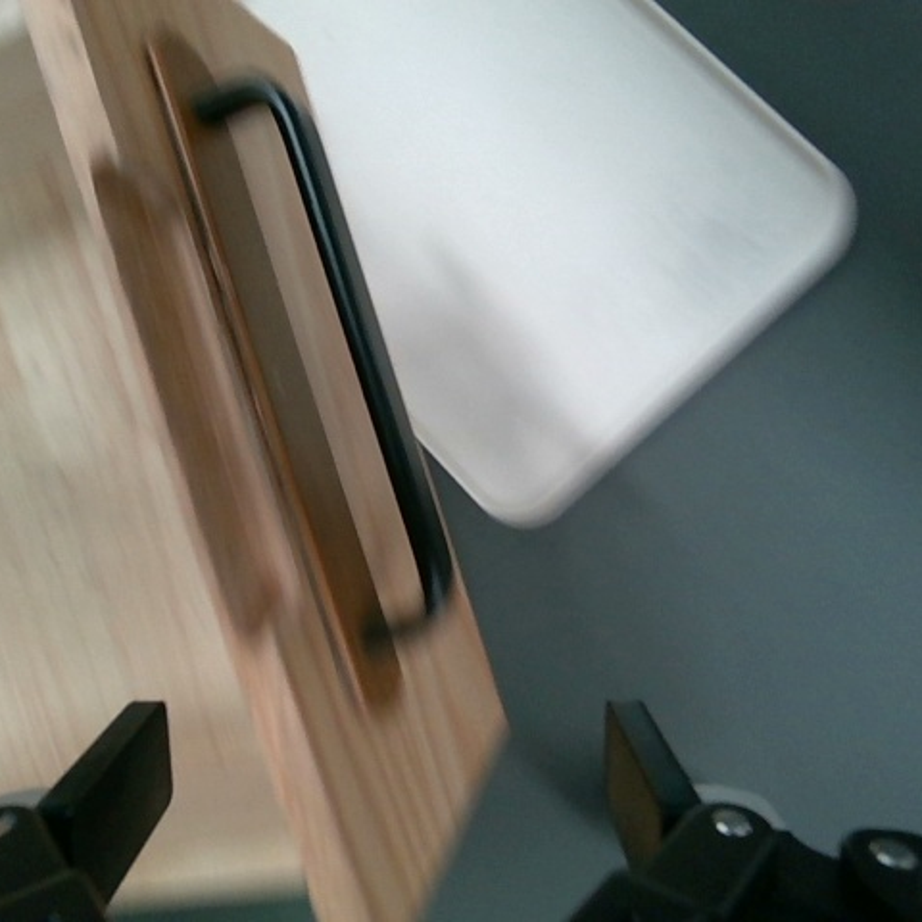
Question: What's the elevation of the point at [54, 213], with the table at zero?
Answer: 22.4 cm

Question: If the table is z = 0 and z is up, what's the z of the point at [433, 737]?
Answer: 26.3 cm

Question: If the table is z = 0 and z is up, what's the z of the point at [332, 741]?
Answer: 31.0 cm

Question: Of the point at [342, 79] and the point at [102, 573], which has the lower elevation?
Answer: the point at [342, 79]

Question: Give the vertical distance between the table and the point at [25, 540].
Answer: 22.1 cm

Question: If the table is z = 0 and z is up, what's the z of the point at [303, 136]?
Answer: 29.2 cm

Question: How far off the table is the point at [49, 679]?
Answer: 22.5 cm

